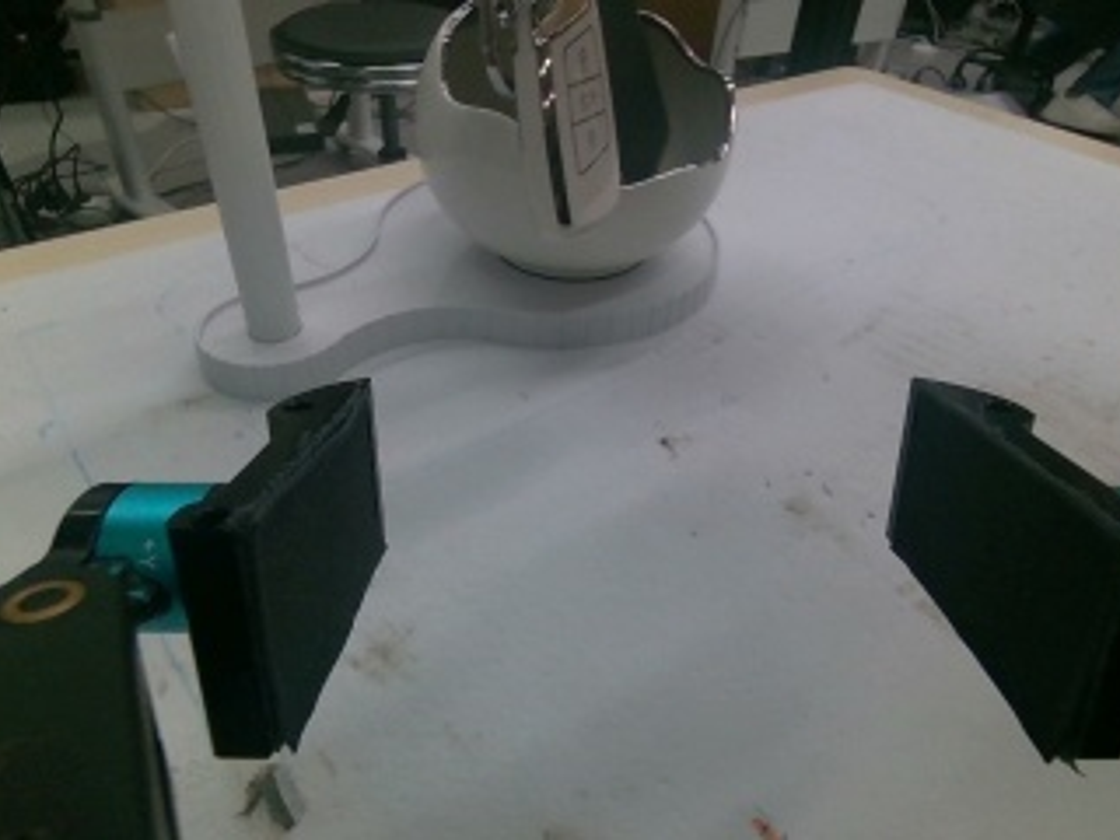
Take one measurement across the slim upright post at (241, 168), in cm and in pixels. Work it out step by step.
Actual span ≈ 2.0 cm
Endpoints: (209, 174), (271, 163)
Span in pixels = √((271 − 209)² + (174 − 163)²) = 63 px
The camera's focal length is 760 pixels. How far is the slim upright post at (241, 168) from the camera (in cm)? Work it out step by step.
Depth = focal length × actual span / span in pixels = 760 × 2.0 / 63 = 24.1 cm
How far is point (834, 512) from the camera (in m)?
0.258
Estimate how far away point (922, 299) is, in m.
0.374
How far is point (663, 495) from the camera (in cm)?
25.8
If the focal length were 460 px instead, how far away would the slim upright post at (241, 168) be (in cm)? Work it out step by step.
Depth = focal length × actual span / span in pixels = 460 × 2.0 / 63 = 14.6 cm
